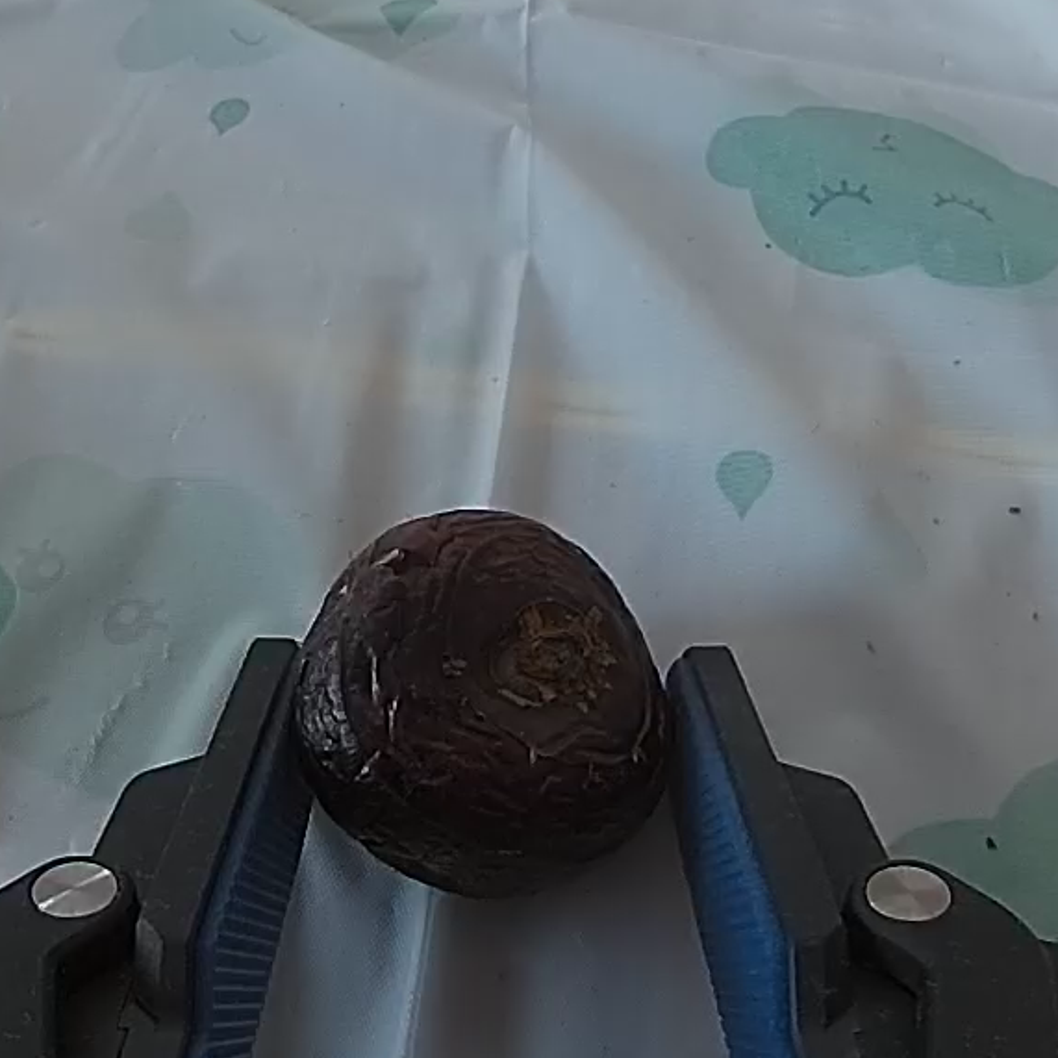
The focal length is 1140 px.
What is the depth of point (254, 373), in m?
0.16
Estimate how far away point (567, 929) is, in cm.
11.1
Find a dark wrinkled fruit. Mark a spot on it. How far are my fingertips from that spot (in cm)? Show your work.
Where the fingertips would meet: pixel (492, 693), depth ~ 12.9 cm
Dark wrinkled fruit: pixel (475, 699), depth ~ 10.3 cm
Forward = object depth - fingertip depth = 10.3 - 12.9 = -2.6 cm
Right of the fingertips ~ -0.2 cm
Down from the fingertips ~ -0.7 cm
Straight-line distance = sqrt(forward**2 + right**2 + down**2) = sqrt((-2.6)**2 + (-0.2)**2 + (-0.7)**2) = 2.7 cm
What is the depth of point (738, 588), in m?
0.14
